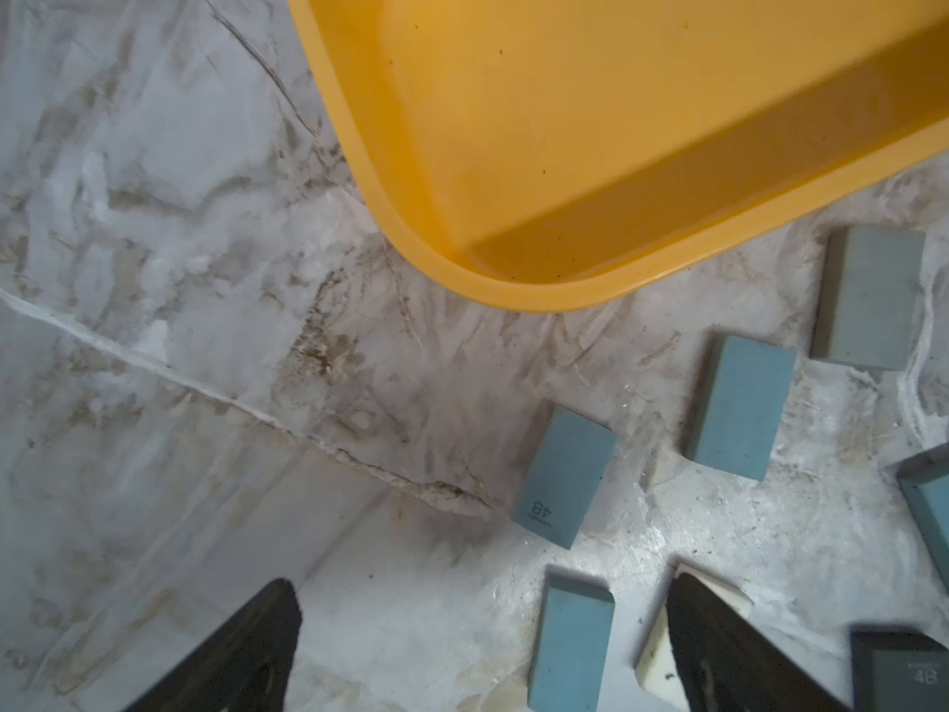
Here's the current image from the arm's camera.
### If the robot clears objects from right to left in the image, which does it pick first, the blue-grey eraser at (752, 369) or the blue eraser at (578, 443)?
The blue-grey eraser.

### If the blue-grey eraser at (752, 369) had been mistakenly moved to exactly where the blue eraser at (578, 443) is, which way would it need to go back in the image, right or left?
Right.

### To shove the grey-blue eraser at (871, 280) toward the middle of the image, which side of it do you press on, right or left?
Right.

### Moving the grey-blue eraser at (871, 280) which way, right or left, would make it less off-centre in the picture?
Left.

